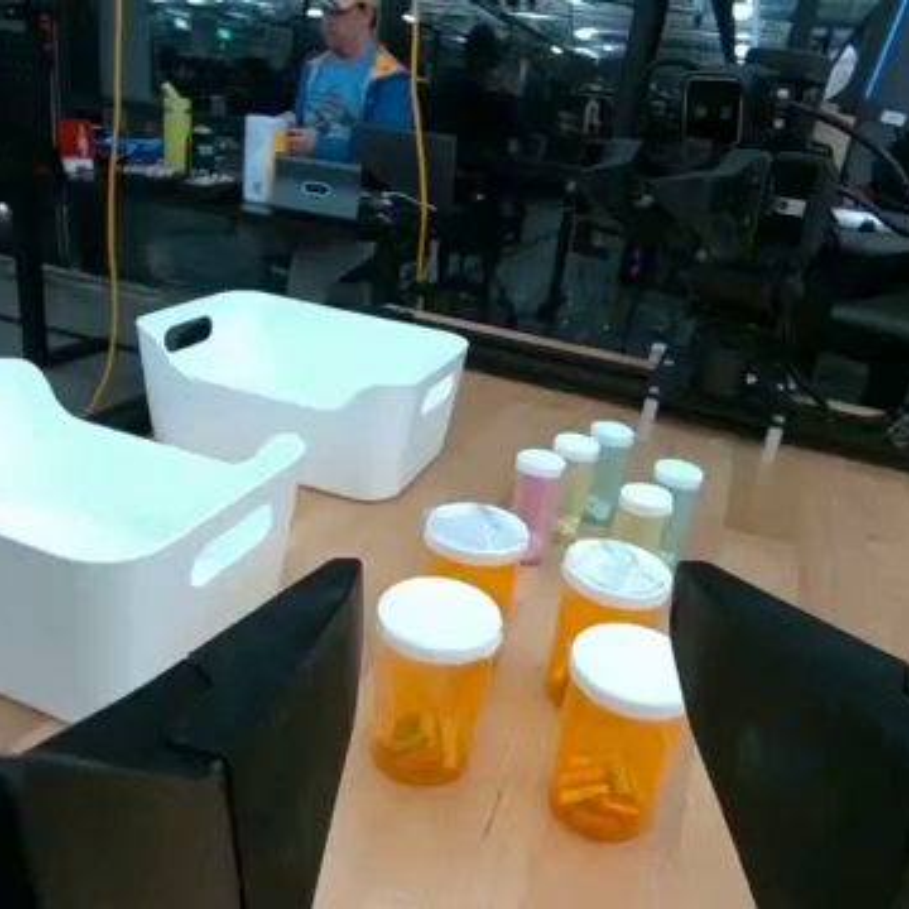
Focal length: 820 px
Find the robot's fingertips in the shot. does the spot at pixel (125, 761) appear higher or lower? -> In the shot, the spot at pixel (125, 761) appears lower than the robot's fingertips.
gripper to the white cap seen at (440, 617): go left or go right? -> Left, no doubt.
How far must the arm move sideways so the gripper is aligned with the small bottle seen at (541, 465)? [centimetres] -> 4.2 cm right or so.
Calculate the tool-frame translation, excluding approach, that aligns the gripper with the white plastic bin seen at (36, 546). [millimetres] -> It's 152 mm left and 68 mm down.
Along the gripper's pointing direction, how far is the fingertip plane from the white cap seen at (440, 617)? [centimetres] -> 16.6 cm or so.
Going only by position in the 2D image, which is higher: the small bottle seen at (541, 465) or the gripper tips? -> In the 2D image, the small bottle seen at (541, 465) appears higher than the gripper tips.
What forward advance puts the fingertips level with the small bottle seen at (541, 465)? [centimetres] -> Around 32.9 cm to go.
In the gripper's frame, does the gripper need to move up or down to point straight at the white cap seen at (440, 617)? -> It's down.
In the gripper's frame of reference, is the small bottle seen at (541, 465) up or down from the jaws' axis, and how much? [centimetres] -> It's 10.0 cm down.
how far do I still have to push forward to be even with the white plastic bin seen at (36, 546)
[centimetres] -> I'd say 15.9 cm.
